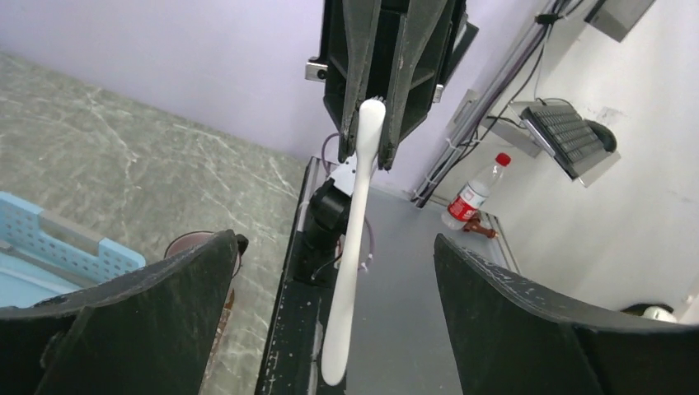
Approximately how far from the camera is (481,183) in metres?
0.849

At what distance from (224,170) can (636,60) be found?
107.3 centimetres

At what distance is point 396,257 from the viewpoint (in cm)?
75.2

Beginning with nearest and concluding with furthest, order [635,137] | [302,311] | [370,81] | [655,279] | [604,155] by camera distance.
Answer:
[370,81] → [302,311] → [604,155] → [635,137] → [655,279]

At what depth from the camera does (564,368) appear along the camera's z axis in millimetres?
60

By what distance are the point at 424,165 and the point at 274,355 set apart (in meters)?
0.598

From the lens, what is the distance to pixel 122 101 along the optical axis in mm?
773

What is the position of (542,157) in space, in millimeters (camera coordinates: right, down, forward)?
(618, -135, 1126)

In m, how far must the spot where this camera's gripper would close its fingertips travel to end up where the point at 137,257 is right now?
0.384

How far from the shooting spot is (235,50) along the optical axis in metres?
0.742

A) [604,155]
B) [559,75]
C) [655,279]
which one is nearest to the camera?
[604,155]

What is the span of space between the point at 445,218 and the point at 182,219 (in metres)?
0.621

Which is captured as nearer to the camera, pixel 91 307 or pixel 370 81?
pixel 91 307

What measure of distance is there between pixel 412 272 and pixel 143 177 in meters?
0.547

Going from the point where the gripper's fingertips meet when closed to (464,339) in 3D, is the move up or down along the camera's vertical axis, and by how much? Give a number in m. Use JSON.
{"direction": "down", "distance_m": 0.026}

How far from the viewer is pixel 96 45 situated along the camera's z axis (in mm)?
743

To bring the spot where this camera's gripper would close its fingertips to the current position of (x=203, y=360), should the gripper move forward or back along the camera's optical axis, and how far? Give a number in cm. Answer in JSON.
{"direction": "back", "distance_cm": 3.1}

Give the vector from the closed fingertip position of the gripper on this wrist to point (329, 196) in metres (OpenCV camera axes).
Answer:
(-0.025, -0.023, 0.434)

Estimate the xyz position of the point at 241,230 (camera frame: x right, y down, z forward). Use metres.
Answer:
(-0.193, 0.056, 0.639)

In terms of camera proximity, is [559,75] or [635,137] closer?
[559,75]

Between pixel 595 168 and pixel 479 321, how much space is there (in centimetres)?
71.9

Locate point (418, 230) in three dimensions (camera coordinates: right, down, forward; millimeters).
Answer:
(168, 73, 858)

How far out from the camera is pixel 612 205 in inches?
49.77

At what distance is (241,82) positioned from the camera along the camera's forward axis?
78.3 cm

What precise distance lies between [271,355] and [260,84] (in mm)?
563

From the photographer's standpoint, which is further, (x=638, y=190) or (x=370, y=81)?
(x=638, y=190)

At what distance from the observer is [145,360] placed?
0.084m
